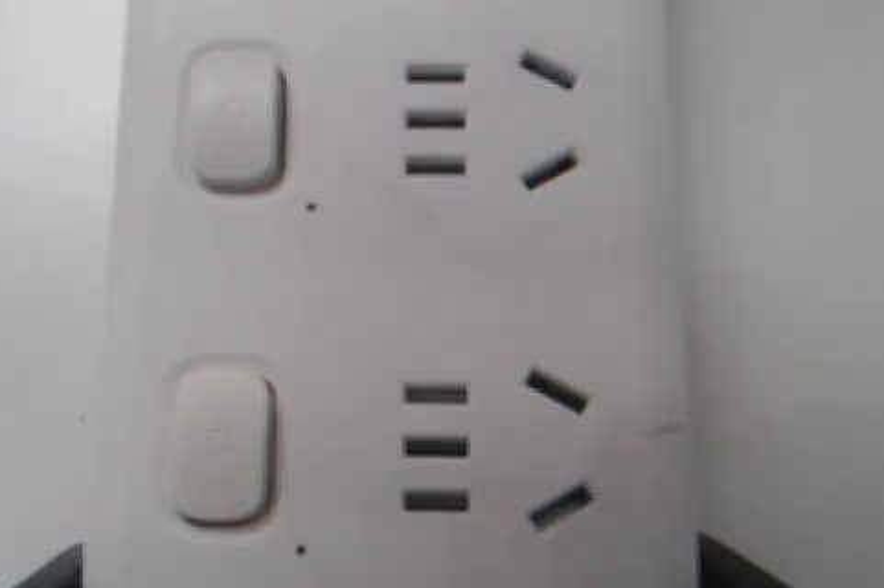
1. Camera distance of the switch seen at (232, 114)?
118 mm, roughly.
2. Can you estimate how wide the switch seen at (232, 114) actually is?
Roughly 13 mm.
